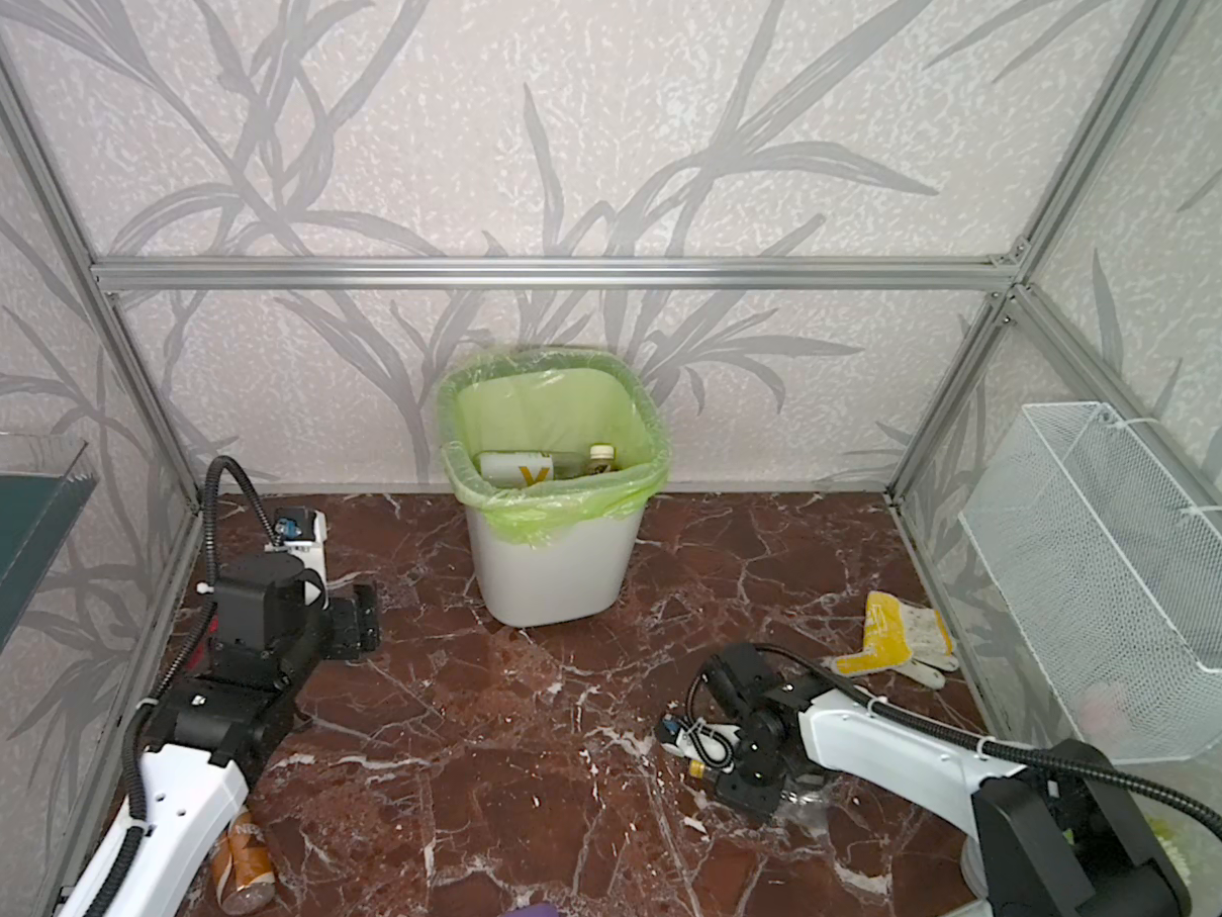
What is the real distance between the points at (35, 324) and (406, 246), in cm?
45.8
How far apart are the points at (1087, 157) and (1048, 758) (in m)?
0.761
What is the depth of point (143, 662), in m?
1.076
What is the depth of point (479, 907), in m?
0.826
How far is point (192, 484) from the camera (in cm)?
124.8
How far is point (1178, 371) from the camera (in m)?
0.773
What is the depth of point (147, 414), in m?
1.115
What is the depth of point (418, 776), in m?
0.928
